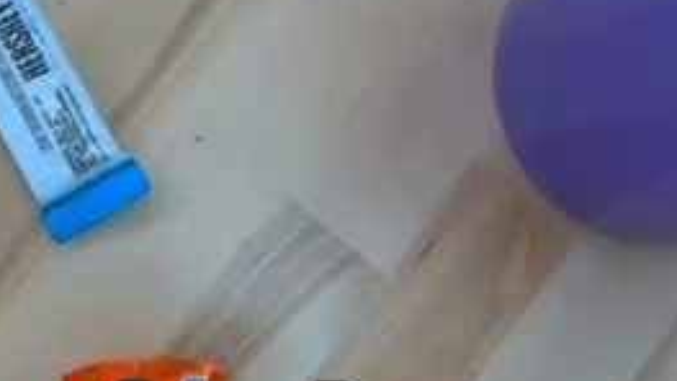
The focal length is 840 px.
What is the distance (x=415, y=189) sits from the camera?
0.282 metres

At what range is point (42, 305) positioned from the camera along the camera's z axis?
24.4 centimetres

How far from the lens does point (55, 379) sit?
0.242 meters

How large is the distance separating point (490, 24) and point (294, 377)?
0.133 metres

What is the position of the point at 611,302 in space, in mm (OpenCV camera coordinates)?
(87, 38, 295)

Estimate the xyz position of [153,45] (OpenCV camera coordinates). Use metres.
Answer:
(-0.059, -0.046, 0.264)

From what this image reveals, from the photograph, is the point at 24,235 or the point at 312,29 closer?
the point at 24,235

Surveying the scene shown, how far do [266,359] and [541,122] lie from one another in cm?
10.9

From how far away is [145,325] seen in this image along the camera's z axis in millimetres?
252

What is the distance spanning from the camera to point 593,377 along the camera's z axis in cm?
29.0

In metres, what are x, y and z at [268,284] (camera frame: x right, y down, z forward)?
(-0.022, 0.030, 0.265)

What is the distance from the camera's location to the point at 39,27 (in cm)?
24.6

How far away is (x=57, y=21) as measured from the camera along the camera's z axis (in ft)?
0.842

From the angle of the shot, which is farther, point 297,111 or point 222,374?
point 297,111

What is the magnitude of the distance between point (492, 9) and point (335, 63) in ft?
0.186

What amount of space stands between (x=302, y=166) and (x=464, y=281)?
0.212 feet

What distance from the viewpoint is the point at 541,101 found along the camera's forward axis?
0.263 metres

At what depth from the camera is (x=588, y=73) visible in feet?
0.761

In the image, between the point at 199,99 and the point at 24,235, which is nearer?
the point at 24,235

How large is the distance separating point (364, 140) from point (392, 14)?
43mm
